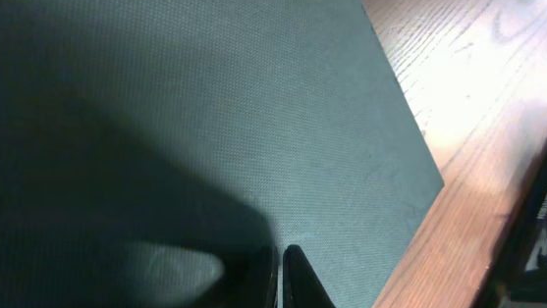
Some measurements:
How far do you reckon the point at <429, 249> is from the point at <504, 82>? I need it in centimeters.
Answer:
21.6 cm
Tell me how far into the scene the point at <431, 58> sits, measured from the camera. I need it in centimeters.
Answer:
28.1 cm
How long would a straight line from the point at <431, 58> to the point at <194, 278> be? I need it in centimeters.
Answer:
28.1 cm
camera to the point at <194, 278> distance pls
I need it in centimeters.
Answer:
8.5 cm
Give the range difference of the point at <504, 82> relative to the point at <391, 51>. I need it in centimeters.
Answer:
9.7 cm
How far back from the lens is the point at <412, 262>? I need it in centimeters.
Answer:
27.1 cm
